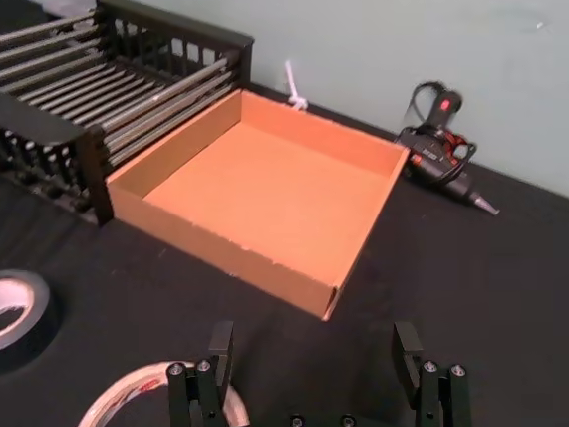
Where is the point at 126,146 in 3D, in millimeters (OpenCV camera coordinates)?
(-130, -55, 327)

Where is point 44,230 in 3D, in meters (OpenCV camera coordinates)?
(-0.190, 0.014, 0.316)

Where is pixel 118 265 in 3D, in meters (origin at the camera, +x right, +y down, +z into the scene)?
(-0.124, 0.039, 0.298)

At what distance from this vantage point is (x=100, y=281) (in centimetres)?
28.6

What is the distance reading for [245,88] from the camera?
0.45m

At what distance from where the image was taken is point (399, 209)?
14.84 inches

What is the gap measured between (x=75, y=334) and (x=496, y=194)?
16.01 inches

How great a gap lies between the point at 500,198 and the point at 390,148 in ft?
0.43

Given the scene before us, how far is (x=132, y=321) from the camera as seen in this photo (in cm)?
26.5

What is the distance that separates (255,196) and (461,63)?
10.55 inches

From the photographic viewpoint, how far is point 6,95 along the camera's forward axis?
29.5cm

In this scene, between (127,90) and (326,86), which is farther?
(326,86)

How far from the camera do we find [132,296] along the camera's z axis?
279 mm

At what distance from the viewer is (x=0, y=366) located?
0.23 meters

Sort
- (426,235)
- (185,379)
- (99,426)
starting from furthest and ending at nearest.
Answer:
(426,235) → (99,426) → (185,379)

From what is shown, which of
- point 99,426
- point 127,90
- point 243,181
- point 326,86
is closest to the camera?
point 99,426

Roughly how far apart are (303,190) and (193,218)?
10.9cm

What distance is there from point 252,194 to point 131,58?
0.29 metres

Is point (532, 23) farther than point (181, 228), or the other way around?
point (532, 23)

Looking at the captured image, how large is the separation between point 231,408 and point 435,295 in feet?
0.57

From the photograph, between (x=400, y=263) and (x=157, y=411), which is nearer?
(x=157, y=411)

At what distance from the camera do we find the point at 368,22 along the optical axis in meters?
0.44

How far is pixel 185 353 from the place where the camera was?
252 mm
